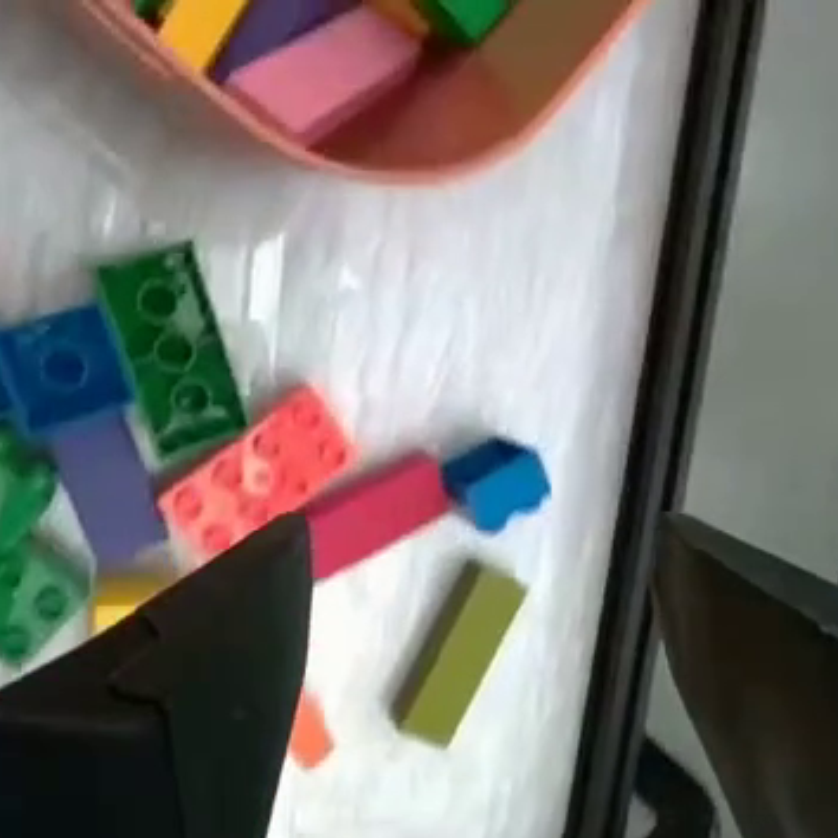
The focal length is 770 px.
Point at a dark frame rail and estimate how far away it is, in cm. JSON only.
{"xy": [673, 356], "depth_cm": 31.9}
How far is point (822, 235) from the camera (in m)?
1.42
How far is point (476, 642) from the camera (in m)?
0.31
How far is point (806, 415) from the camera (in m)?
1.46
